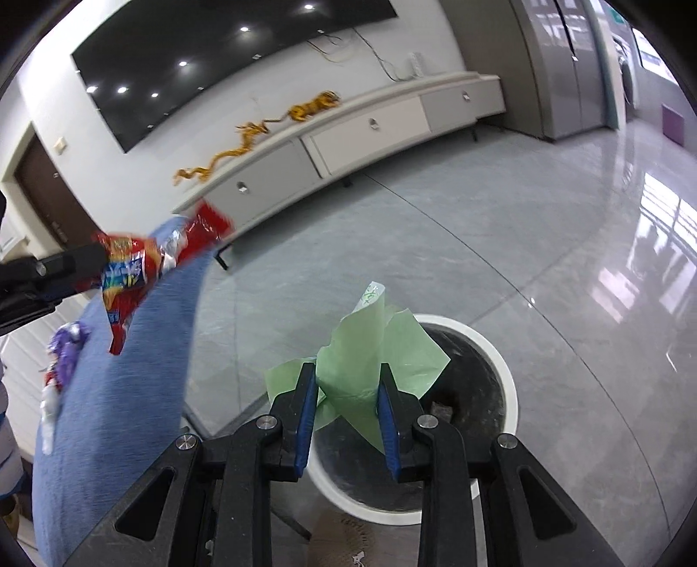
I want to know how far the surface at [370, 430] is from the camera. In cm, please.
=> Approx. 11.1 cm.
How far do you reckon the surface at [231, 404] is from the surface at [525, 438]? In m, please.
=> Approx. 0.751 m.
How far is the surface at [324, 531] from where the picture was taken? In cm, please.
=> Approx. 39.4 cm.
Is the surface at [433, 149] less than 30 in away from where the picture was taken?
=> No.
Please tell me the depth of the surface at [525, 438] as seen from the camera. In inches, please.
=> Approx. 14.7 in.
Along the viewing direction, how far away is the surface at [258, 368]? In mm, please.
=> Approx. 749 mm.
